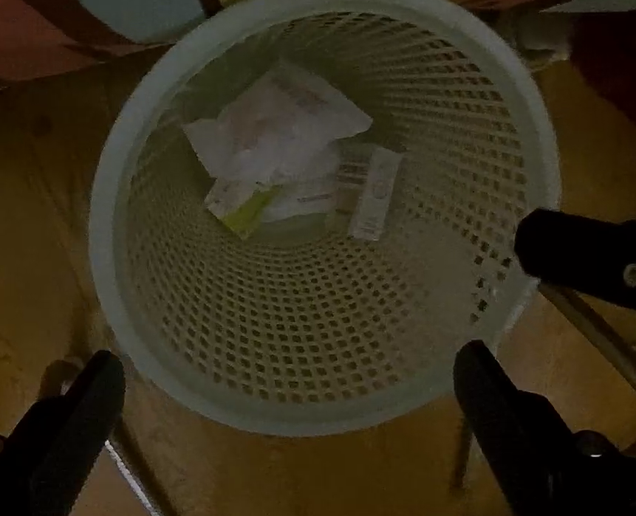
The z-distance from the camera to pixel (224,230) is 14.2 in.
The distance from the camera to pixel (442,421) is 23.8 in.
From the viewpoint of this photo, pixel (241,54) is 11.4 in away.
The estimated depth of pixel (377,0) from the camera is 6.3 in.
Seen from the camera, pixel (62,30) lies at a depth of 4.6 in.
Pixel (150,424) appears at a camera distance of 19.1 in.
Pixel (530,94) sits 7.9 in from the camera.
